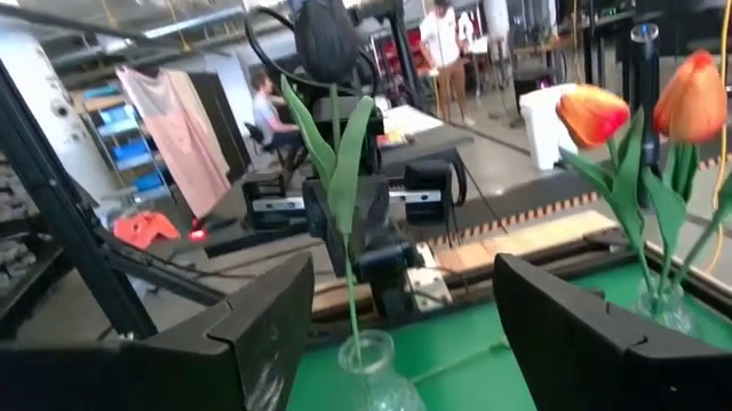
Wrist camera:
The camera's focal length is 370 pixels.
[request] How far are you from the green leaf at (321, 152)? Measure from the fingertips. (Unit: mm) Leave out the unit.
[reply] 157
